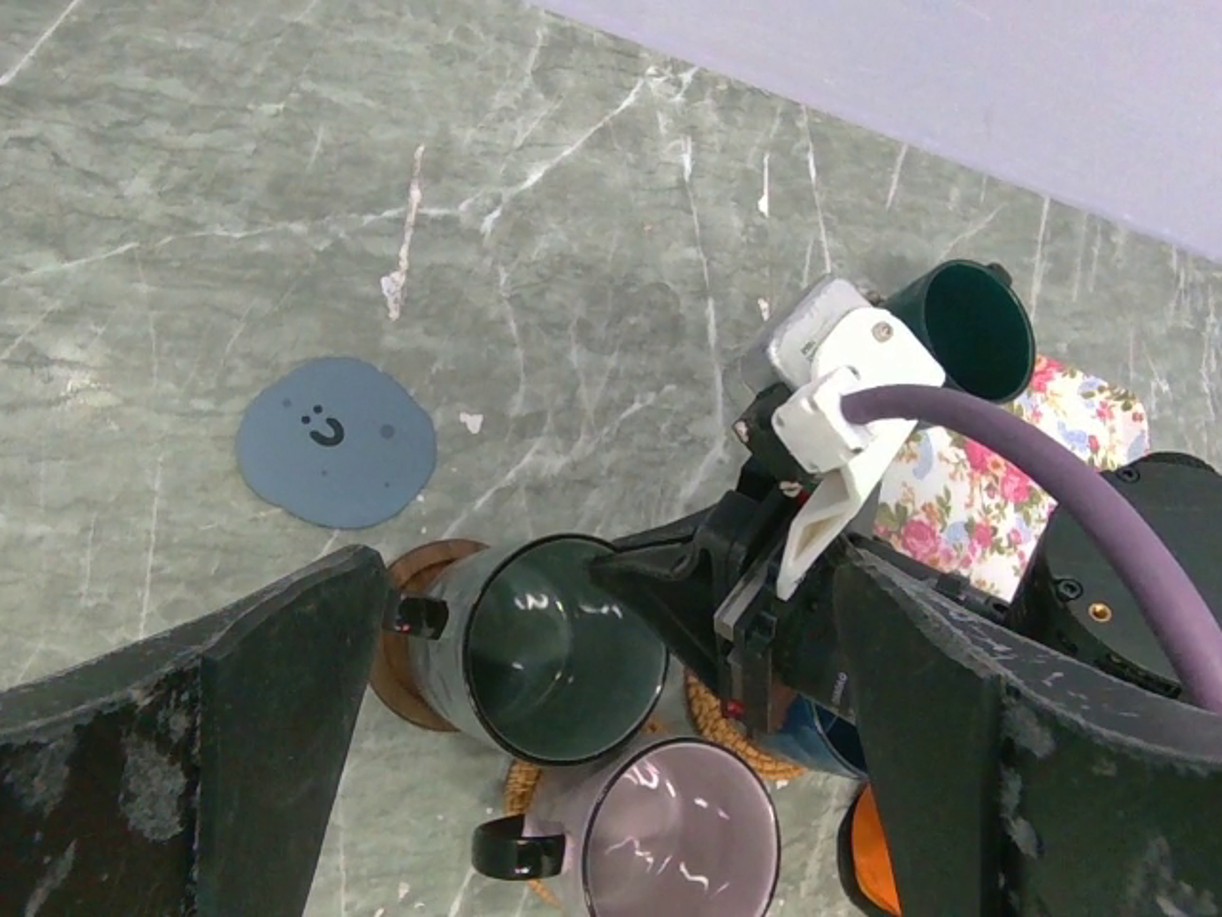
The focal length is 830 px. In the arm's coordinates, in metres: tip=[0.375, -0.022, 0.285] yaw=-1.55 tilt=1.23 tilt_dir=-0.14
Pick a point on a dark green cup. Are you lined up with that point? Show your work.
Dark green cup: at (963, 310)
Spot straight below the gripper: (419, 640)
Error right in the picture ≈ 0.318 m
Error up in the picture ≈ 0.218 m
Picture right, in the arm's axes = (cos(yaw), sin(yaw)) = (cos(-1.55), sin(-1.55)) = (0.021, -1.000)
Picture up, in the arm's axes = (-sin(yaw), cos(yaw)) = (1.000, 0.021)
Move = error right × picture right + error up × picture up = 0.318 × (0.021, -1.000) + 0.218 × (1.000, 0.021) = (0.225, -0.313) m
New position = tip + move = (0.375, -0.022) + (0.225, -0.313) = (0.600, -0.335) m
Distance to move = √(0.225² + (-0.313)²) = 0.385 m
Lined up (within 0.02 m)? 0.385 ≥ 0.02, so no
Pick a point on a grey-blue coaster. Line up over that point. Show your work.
Grey-blue coaster: at (338, 434)
Spot straight below the gripper: (419, 640)
Error right in the picture ≈ -0.031 m
Error up in the picture ≈ 0.104 m
Picture right, in the arm's axes = (cos(yaw), sin(yaw)) = (cos(-1.55), sin(-1.55)) = (0.021, -1.000)
Picture up, in the arm's axes = (-sin(yaw), cos(yaw)) = (1.000, 0.021)
Move = error right × picture right + error up × picture up = -0.031 × (0.021, -1.000) + 0.104 × (1.000, 0.021) = (0.103, 0.033) m
New position = tip + move = (0.375, -0.022) + (0.103, 0.033) = (0.478, 0.011) m
Distance to move = √(0.103² + 0.033²) = 0.108 m
Lined up before moving (within 0.02 m)? 0.108 ≥ 0.02, so no
